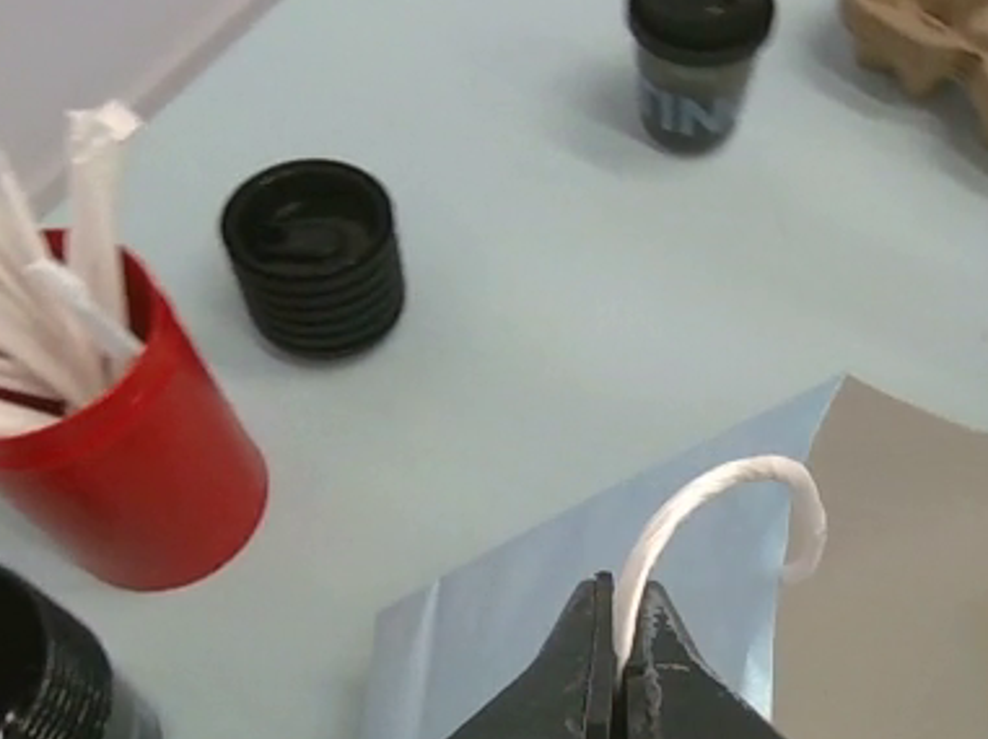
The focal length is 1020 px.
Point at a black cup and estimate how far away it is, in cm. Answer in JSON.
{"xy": [701, 9], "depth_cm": 57.2}
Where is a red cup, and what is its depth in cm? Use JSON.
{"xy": [146, 480], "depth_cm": 43.3}
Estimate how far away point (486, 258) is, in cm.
61.4
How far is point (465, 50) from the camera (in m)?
0.699
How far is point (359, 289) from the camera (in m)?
0.529
